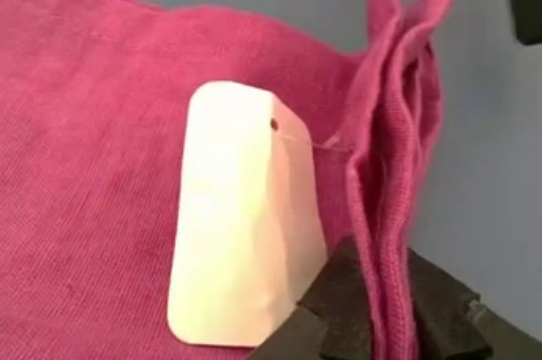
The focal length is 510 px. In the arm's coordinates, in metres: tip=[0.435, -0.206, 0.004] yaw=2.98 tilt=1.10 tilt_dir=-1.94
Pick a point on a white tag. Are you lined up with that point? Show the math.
White tag: pixel (244, 220)
Spot straight below the gripper: (347, 287)
Offset right in the picture: about -0.026 m
Offset up in the picture: about 0.011 m
Picture right, in the arm's axes = (cos(yaw), sin(yaw)) = (cos(2.98), sin(2.98)) = (-0.987, 0.161)
Picture up, in the arm's axes = (-sin(yaw), cos(yaw)) = (-0.161, -0.987)
Move = offset right * picture right + offset up * picture up = -0.026 * (-0.987, 0.161) + 0.011 * (-0.161, -0.987) = (0.024, -0.015) m
New position = tip + move = (0.435, -0.206) + (0.024, -0.015) = (0.459, -0.221) m
Length of the move = sqrt(0.024^2 + (-0.015)^2) = 0.028 m
Lined up (within 0.02 m)? 0.028 >= 0.02, so no
